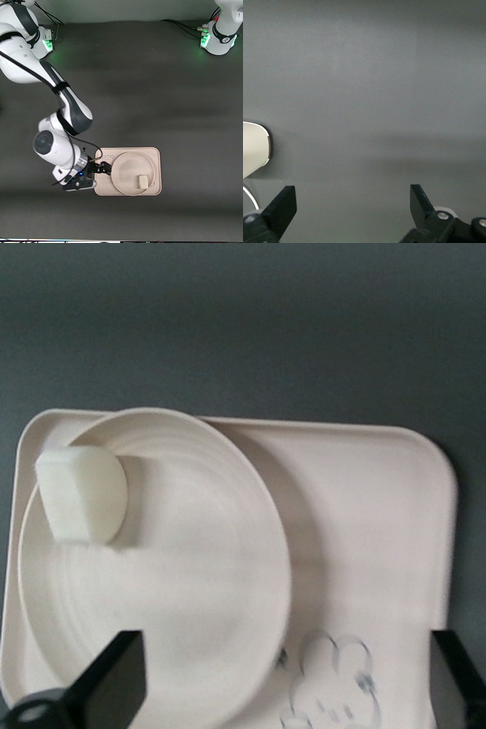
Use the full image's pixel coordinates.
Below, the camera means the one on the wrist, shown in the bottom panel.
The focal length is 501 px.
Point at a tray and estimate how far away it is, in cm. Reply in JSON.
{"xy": [384, 524], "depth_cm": 28.0}
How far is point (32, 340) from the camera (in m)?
0.372
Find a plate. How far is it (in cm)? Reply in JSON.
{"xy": [179, 589], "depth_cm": 32.1}
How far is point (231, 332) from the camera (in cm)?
31.8
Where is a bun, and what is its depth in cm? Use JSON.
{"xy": [82, 495], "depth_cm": 29.9}
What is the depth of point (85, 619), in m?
0.342
